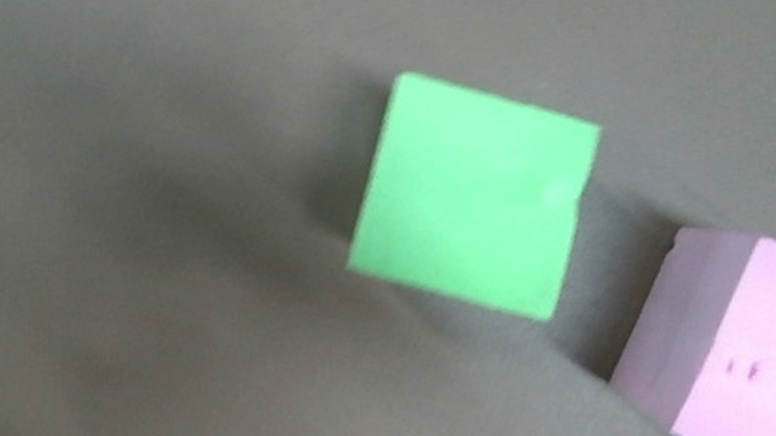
Q1. How wide is the green block, for grasping purposes?
A: 2.3 in
B: 20.0 in
C: 4.7 in
D: 9.7 in
A1. A

